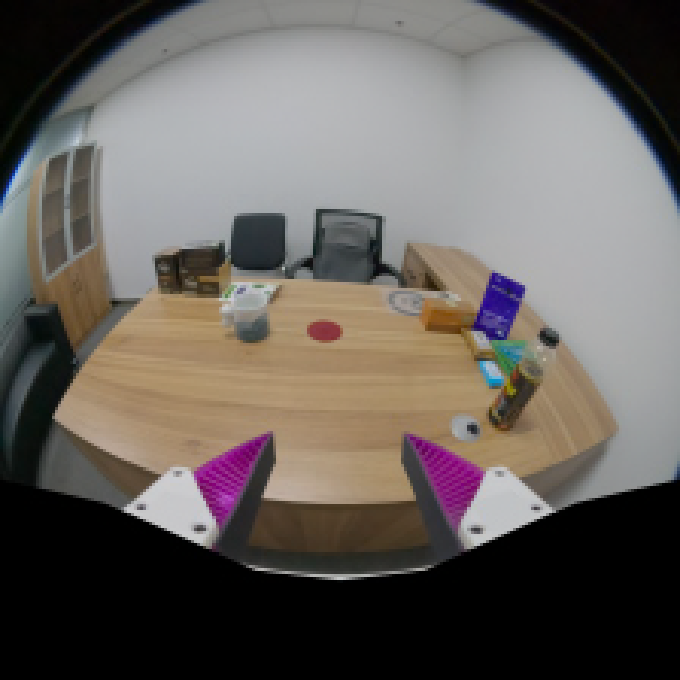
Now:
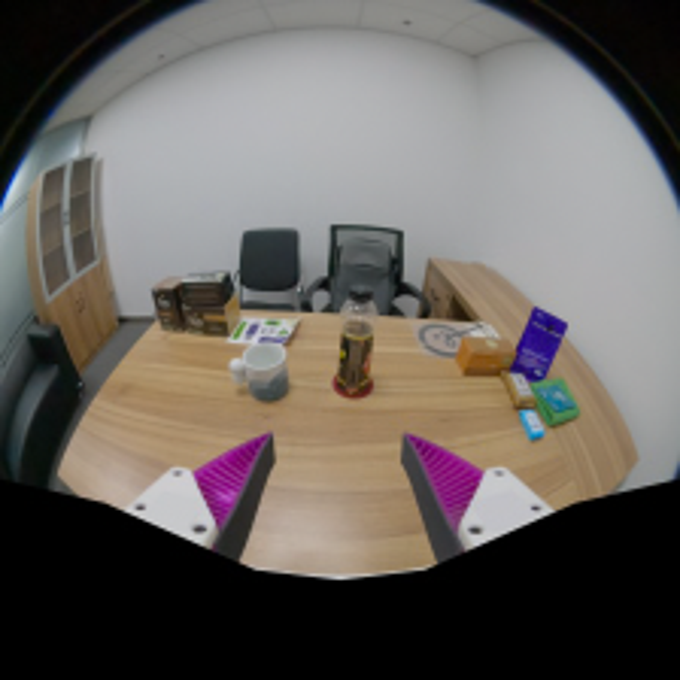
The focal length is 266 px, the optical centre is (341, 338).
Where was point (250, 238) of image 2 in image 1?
[240, 221]
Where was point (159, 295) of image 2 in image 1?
[159, 262]
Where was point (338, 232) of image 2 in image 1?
[322, 216]
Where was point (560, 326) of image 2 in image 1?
[518, 289]
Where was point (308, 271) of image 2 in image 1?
[293, 252]
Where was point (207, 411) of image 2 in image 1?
[199, 350]
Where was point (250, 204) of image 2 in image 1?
[241, 190]
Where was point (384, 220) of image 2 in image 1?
[365, 206]
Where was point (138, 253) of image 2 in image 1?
[133, 236]
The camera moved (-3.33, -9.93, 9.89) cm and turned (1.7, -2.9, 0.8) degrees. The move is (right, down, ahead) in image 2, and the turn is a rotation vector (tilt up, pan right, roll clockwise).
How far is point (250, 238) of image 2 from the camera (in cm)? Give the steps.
Same point in image 1: (240, 221)
Lens distortion: too large to triangulate
Estimated depth ≈ 151.2 cm
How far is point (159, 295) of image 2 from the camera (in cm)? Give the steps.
Same point in image 1: (159, 262)
Lens distortion: too large to triangulate
Estimated depth ≈ 64.0 cm
